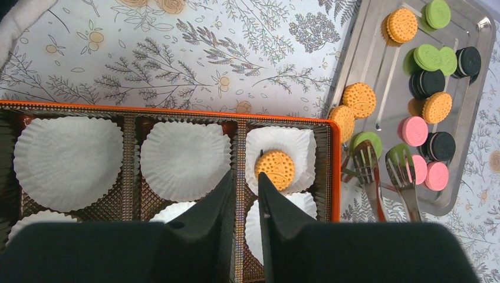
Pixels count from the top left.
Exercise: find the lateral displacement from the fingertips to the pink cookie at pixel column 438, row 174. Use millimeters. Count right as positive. +289
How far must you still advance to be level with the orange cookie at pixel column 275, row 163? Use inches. 3.7
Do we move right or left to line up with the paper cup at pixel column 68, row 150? left
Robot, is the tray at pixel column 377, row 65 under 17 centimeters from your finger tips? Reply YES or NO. NO.
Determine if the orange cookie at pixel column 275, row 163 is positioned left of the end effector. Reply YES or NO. NO.
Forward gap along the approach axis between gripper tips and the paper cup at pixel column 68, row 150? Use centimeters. 7.2
